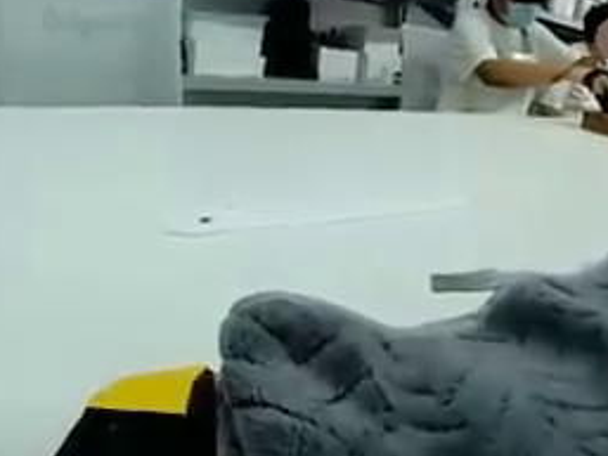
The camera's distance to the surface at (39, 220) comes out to 36 cm.
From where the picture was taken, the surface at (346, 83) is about 230 cm away.
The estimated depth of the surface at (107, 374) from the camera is 21 cm.
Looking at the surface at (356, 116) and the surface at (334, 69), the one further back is the surface at (334, 69).
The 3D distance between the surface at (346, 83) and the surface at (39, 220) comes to 210 cm.
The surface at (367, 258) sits 35 cm from the camera.
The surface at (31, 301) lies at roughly 25 cm from the camera.
